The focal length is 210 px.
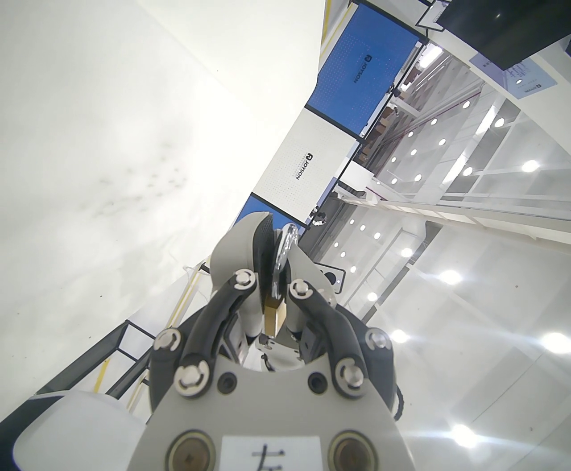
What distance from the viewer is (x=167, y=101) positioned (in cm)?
15.2

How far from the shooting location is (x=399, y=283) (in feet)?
17.04

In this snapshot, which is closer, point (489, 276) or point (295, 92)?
point (295, 92)

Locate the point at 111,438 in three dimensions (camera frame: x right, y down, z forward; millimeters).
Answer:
(-291, 357, 337)

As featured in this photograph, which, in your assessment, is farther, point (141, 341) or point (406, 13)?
point (141, 341)

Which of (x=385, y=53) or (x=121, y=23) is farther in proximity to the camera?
(x=385, y=53)

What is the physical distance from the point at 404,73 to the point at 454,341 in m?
4.52

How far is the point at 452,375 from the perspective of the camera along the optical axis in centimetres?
359.5

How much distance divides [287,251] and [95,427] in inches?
20.25

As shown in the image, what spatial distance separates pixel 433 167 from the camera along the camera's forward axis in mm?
5265

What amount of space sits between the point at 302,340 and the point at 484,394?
515.9 cm

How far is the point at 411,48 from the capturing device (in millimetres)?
2241

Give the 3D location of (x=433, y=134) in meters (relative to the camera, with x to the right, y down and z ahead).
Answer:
(4.207, -2.696, 5.508)

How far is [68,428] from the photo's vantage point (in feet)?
1.04

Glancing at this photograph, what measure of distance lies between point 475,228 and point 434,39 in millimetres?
3772

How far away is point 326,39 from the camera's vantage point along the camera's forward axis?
231.6 cm

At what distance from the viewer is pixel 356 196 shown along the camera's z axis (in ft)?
23.25

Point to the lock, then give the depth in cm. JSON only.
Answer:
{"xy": [272, 318], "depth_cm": 12.2}
